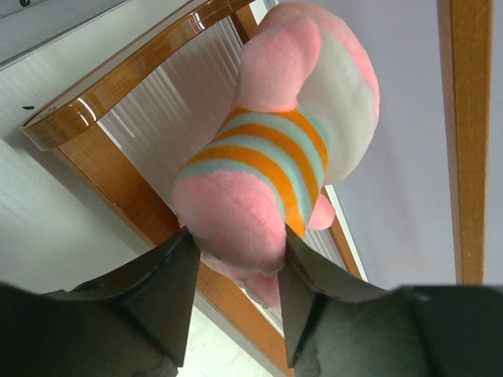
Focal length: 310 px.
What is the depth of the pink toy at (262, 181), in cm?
14.5
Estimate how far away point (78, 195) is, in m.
0.149
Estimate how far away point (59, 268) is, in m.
0.141
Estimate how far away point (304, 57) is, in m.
0.135
